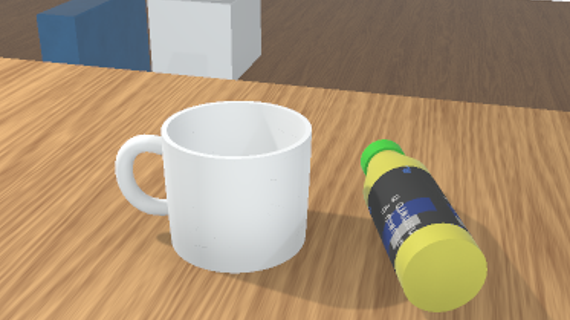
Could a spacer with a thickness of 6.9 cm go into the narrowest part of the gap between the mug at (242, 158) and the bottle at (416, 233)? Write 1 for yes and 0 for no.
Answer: 0
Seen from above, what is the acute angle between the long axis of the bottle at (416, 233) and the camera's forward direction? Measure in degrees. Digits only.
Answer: 6
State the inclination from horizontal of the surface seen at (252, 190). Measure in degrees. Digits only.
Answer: 89
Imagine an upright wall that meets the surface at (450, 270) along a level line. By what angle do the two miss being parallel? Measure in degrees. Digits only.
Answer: 0
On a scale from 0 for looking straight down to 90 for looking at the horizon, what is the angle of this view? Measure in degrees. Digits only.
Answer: 65
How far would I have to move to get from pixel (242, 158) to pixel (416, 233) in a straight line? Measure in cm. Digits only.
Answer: 9.6
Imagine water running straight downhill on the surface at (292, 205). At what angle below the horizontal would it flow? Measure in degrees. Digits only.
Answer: 88
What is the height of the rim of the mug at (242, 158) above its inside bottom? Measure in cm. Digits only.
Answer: 6.2
